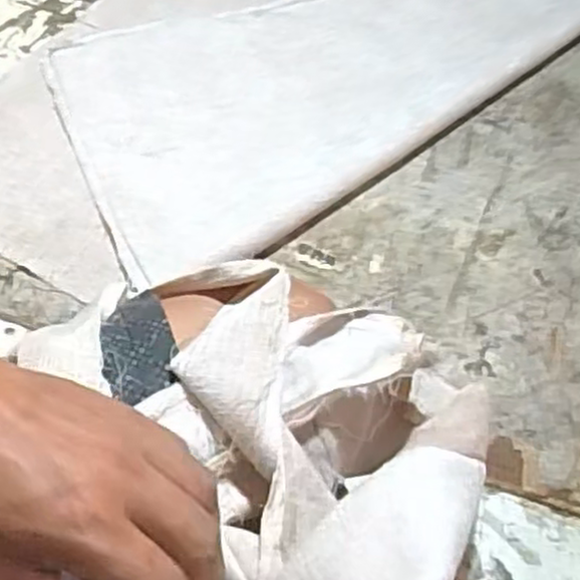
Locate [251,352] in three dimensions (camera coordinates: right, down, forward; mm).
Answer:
(-21, 33, 412)

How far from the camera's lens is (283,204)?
2.288ft

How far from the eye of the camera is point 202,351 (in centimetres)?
42.5

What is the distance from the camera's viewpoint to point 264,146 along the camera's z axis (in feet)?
2.451

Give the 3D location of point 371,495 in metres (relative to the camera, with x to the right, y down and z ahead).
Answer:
(0.039, 0.098, 0.383)

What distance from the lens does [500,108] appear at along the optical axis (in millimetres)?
822

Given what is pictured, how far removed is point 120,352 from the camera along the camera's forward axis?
43.4 centimetres

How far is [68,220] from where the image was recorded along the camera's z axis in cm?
67.9

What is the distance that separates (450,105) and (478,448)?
415 mm

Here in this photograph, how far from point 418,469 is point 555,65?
62.0 centimetres

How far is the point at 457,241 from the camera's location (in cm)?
71.3

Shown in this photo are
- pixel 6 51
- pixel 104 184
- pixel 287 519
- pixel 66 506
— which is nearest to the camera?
pixel 66 506

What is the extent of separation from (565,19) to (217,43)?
1.365 feet

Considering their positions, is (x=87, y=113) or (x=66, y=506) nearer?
(x=66, y=506)

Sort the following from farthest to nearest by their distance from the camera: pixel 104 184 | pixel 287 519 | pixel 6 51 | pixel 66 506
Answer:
pixel 6 51, pixel 104 184, pixel 287 519, pixel 66 506

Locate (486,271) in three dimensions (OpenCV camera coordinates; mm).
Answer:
(173, -18, 692)

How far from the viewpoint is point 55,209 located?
68.5 cm

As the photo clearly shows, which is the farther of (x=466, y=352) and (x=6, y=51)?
(x=6, y=51)

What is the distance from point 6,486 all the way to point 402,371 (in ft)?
0.925

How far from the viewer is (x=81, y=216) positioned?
684 millimetres

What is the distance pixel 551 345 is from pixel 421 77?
32.8 cm

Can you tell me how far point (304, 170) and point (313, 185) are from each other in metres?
0.023

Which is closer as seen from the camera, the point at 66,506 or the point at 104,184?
the point at 66,506
